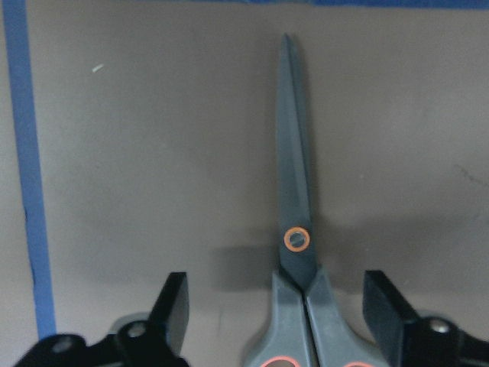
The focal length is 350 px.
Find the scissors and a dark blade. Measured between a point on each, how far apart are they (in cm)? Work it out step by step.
Scissors: at (308, 334), depth ≈ 15.8 cm
Dark blade: at (299, 265), depth ≈ 15.3 cm
Offset in the image plane ≈ 3.2 cm
Depth offset = 15.8 - 15.3 = 0.5 cm
Total distance = sqrt(offset in the image plane^2 + depth offset^2) = sqrt(3.2^2 + 0.5^2) = 3.2 cm
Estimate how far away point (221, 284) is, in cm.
16.0
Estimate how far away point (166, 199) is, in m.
0.155
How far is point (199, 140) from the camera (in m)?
0.149
